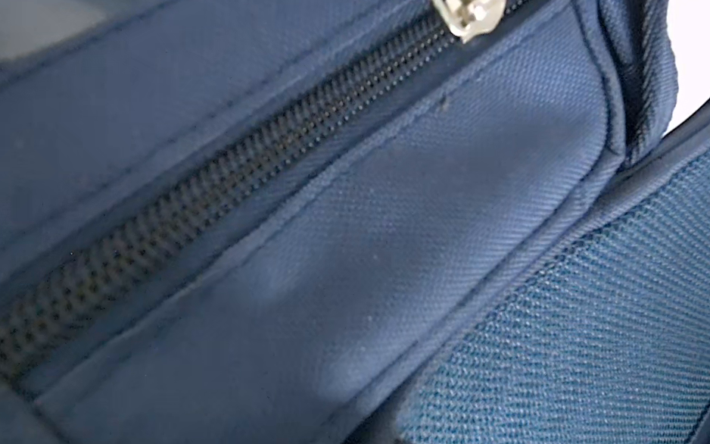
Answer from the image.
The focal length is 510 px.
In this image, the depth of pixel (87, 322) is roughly 7.2 centimeters.
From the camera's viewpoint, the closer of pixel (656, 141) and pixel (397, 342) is pixel (397, 342).
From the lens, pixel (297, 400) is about 8.8 centimeters away.
